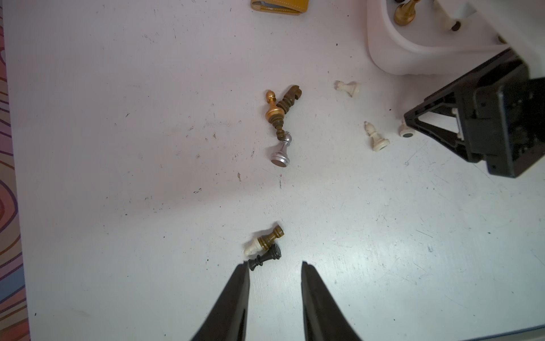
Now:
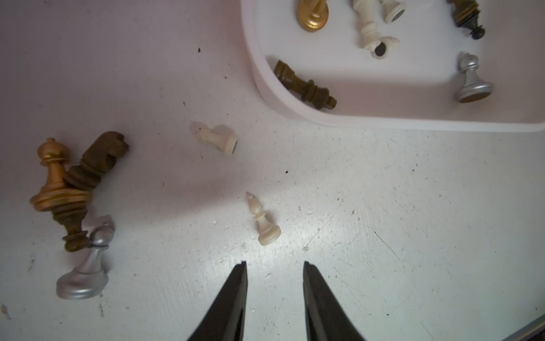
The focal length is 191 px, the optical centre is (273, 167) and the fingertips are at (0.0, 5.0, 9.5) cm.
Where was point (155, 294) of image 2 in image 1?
[308, 180]
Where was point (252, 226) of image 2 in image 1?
[367, 144]
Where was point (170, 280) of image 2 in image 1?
[316, 172]
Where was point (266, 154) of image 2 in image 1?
[376, 98]
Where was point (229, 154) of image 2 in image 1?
[355, 97]
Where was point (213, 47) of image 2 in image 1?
[344, 42]
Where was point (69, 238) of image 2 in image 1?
[278, 132]
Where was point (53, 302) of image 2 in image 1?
[259, 174]
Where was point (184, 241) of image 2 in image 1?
[325, 149]
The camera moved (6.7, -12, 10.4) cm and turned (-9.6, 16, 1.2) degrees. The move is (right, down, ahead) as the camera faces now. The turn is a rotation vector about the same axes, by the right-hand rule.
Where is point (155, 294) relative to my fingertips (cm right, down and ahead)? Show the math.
In image 1: (308, 180)
Lens distortion: small
Corrected for the turn = (308, 180) rotated by (9.6, -16, -1.2) degrees = (254, 148)
Disparity in y = 148 − 294 = -146 px
Pixels from centre = 148 − 167 = -19 px
Depth = (focal length × move down − pixels from centre × move ahead) ÷ disparity = (191 × (-12) − (-19) × 10.4) ÷ (-146) = (-2292 − (-197.6)) ÷ (-146) = -2094.4 ÷ (-146) = 14.3 cm
Right of the camera ≈ -8.9 cm
Down from the camera ≈ 8.9 cm
Offset = (right, down, depth) − fingertips = (-8.9, 8.9, 14.3) − (0.0, 5.0, 9.5) = (-8.9, 3.9, 4.8) cm
Between the fingers? no
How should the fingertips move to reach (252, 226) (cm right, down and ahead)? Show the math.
In image 1: (367, 144)
Lens distortion: small
Corrected for the turn = (367, 144) rotated by (9.6, -16, -1.2) degrees = (308, 113)
Disparity in y = 113 − 226 = -113 px
Pixels from centre = 113 − 167 = -54 px
Depth = (focal length × move down − pixels from centre × move ahead) ÷ disparity = (191 × (-12) − (-54) × 10.4) ÷ (-113) = (-2292 − (-561.6)) ÷ (-113) = -1730.4 ÷ (-113) = 15.3 cm
Right of the camera ≈ -1.7 cm
Down from the camera ≈ 4.4 cm
Offset = (right, down, depth) − fingertips = (-1.7, 4.4, 15.3) − (0.0, 5.0, 9.5) = (-1.7, -0.6, 5.8) cm
Between the fingers? no
